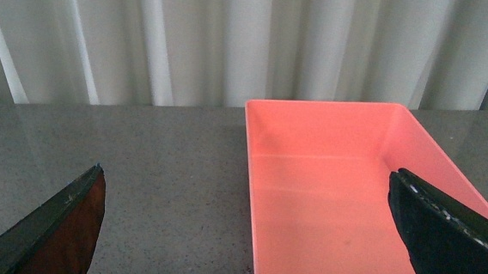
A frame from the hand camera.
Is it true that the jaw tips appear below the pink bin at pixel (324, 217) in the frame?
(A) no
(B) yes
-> A
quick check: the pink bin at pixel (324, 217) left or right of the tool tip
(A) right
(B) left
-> A
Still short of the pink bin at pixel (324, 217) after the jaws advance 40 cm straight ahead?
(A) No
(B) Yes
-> A
